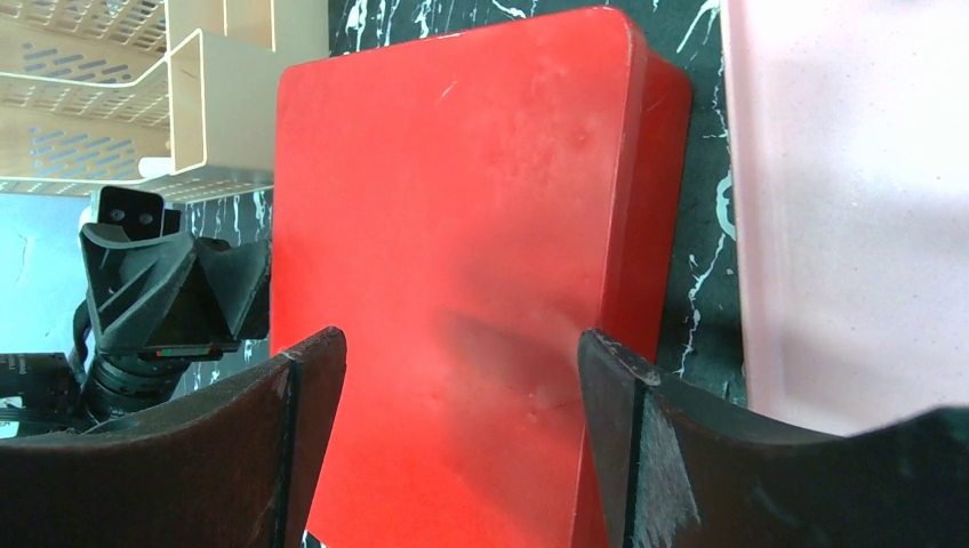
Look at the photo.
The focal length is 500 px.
> The pink tray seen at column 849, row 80: how far in front of the fingers, along the direction the hand points?
a: 14.1 cm
b: 6.6 cm
c: 9.7 cm
d: 4.6 cm
b: 6.6 cm
> What lateral correction lines the TCP up with the pink tray?
a: 12.6 cm to the left
b: 12.6 cm to the right
b: 12.6 cm to the right
